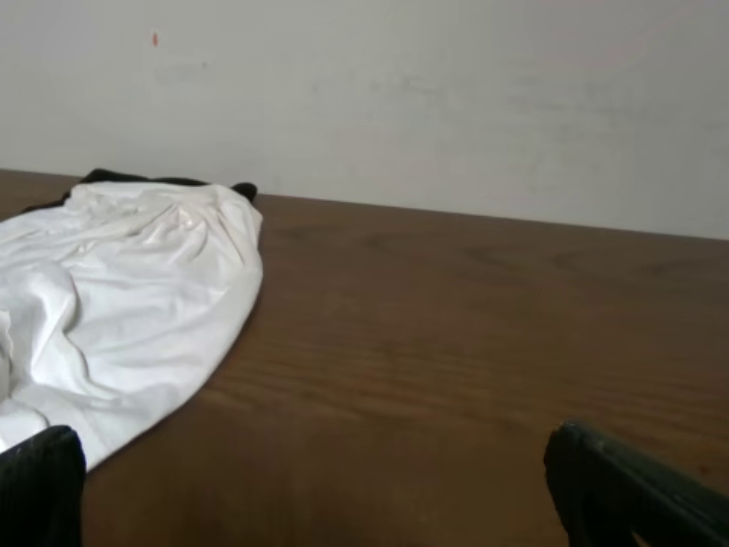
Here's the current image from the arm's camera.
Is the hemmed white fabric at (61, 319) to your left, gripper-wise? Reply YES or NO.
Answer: YES
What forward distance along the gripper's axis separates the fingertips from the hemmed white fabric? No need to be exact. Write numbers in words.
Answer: eight inches
